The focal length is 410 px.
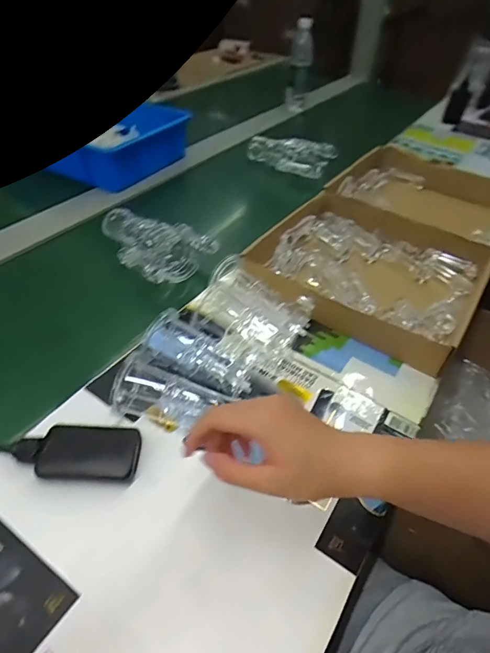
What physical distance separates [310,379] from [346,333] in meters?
0.092

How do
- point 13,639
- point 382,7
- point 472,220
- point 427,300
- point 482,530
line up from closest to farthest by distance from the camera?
point 13,639 → point 482,530 → point 427,300 → point 472,220 → point 382,7

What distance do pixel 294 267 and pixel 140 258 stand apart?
23.4 cm

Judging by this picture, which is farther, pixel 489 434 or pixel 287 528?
pixel 489 434

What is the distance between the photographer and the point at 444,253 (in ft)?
2.209

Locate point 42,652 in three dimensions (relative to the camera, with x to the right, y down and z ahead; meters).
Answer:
(-0.148, 0.238, 0.302)

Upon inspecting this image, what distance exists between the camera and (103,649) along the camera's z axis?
304mm

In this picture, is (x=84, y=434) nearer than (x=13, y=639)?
No

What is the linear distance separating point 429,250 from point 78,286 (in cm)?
59.2

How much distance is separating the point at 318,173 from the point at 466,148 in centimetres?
46.6

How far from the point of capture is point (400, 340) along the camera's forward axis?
19.96 inches

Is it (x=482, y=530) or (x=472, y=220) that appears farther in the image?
(x=472, y=220)

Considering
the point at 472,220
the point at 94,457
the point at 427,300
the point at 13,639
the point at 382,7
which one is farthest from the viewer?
the point at 382,7

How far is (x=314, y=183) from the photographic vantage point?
969 millimetres

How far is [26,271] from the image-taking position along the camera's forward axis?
669 mm

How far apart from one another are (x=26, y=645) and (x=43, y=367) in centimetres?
44.3

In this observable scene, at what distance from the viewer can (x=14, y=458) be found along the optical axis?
0.391 meters

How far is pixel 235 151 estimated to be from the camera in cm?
111.3

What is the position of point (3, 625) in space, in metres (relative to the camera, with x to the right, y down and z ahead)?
(-0.182, 0.226, 0.313)

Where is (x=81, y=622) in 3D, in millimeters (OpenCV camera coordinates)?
(-125, 226, 315)

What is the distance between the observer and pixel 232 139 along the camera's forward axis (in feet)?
4.302

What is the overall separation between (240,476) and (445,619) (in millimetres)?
307

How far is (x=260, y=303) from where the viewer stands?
0.545m
